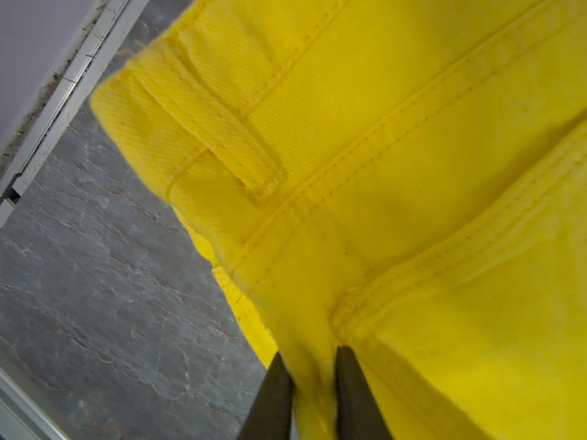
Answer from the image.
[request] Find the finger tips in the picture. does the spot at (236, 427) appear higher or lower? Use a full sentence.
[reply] The spot at (236, 427) is lower in the picture.
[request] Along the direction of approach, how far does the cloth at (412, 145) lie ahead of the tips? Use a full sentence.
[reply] The approach-axis offset between the TCP and the cloth at (412, 145) is 3.9 centimeters.
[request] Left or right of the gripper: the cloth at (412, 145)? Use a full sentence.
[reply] Relative to the end effector, the cloth at (412, 145) falls on the right.
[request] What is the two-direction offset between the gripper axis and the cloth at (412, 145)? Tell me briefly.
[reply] You'd move 4.0 centimeters right and 6.2 centimeters up.
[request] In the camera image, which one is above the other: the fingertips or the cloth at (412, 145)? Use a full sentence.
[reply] The cloth at (412, 145) appears above the fingertips in the camera image.
